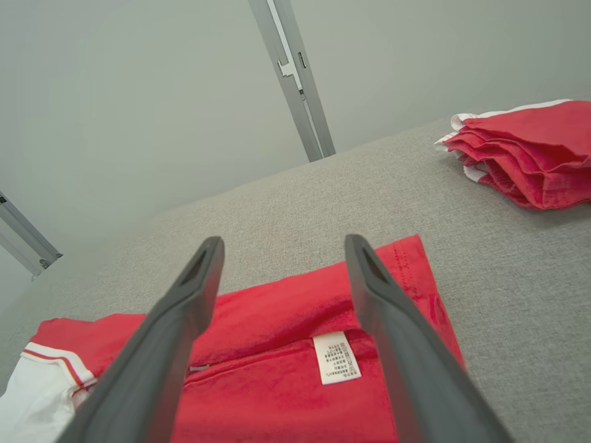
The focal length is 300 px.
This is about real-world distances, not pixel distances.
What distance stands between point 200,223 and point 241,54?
1.469 feet

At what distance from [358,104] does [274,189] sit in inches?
15.69

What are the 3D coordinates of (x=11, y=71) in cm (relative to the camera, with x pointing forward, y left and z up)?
(70.0, 72.8, 38.8)

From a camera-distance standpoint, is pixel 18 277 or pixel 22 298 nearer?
pixel 22 298

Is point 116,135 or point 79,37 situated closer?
point 79,37

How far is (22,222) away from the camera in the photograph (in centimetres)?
93.7

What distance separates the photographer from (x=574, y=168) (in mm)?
216

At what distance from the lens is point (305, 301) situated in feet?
0.686

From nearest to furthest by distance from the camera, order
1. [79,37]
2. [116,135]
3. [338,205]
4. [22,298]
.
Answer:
[338,205] → [22,298] → [79,37] → [116,135]

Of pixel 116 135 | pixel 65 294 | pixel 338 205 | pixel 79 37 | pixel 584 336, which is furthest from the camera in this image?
pixel 116 135

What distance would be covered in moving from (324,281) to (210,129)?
0.667 meters

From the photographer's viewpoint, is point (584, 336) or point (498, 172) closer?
point (584, 336)

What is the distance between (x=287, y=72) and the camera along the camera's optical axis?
69.6 centimetres

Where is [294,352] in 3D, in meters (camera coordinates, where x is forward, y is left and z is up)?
(0.214, 0.001, -0.092)

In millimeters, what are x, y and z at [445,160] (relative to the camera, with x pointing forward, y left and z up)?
(356, -169, 70)

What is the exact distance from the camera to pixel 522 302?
0.668ft

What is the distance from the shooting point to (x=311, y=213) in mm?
357

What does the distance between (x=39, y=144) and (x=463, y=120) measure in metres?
1.038

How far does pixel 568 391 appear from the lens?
16.4 cm

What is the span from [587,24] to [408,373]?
2.900 feet

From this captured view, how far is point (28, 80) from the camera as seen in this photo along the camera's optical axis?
0.714m

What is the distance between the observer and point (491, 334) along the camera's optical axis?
0.643 feet

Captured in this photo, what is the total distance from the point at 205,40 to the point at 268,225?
53.2 cm
